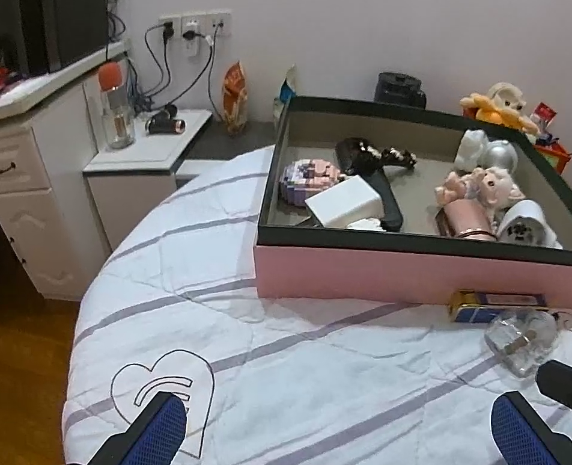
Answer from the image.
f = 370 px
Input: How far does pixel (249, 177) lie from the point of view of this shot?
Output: It's 35.8 centimeters away.
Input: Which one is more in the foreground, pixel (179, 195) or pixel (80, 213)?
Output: Pixel (179, 195) is nearer.
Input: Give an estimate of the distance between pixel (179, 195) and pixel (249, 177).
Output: Looks like 6.9 centimeters.
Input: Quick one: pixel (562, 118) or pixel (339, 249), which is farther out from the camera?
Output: Pixel (562, 118) is deeper.
